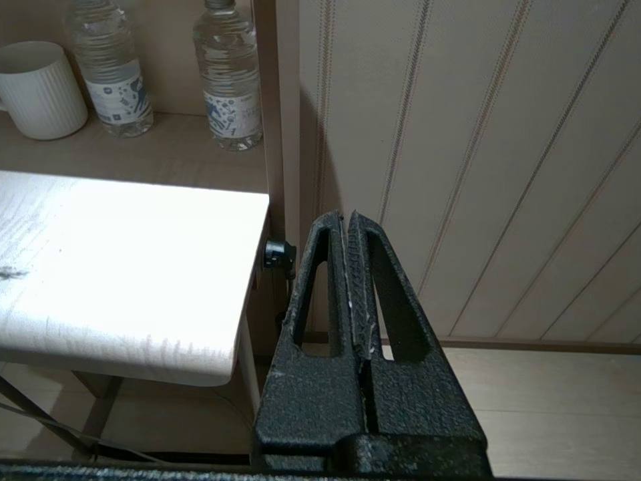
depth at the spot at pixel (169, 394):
1.07 m
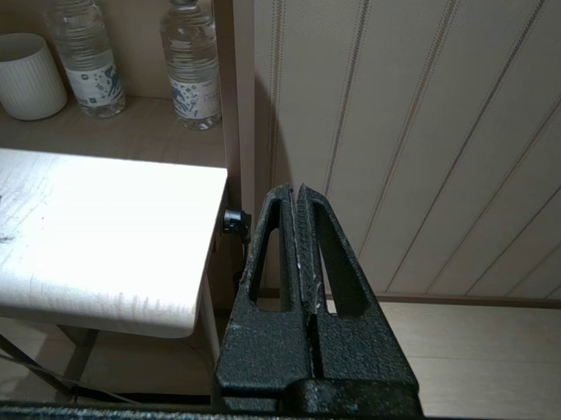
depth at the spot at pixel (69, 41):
0.47 m
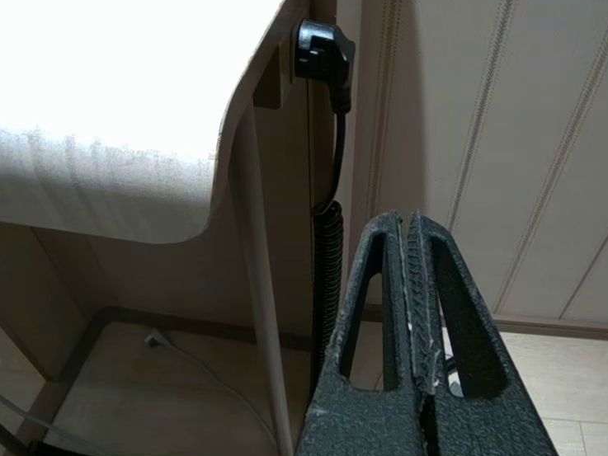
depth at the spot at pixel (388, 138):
0.70 m
